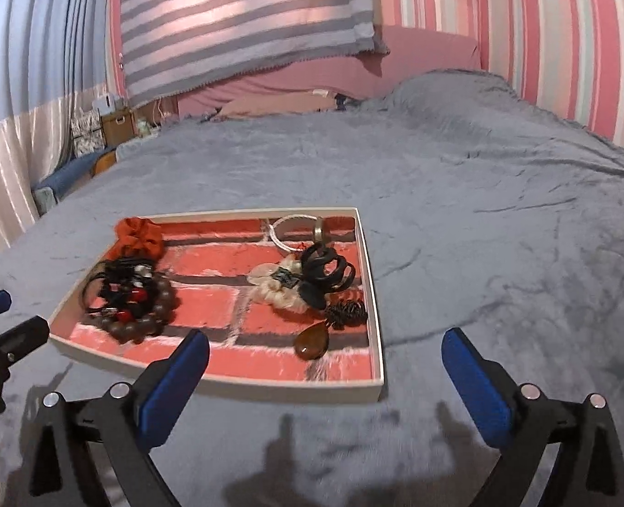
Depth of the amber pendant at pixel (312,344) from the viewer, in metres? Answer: around 0.219 m
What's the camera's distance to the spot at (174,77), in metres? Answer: around 1.419 m
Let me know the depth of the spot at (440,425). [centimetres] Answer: around 15.2 cm
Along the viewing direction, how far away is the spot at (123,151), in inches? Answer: around 60.0 in
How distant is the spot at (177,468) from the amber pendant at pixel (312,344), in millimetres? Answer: around 145 mm
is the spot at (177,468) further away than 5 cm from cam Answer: yes
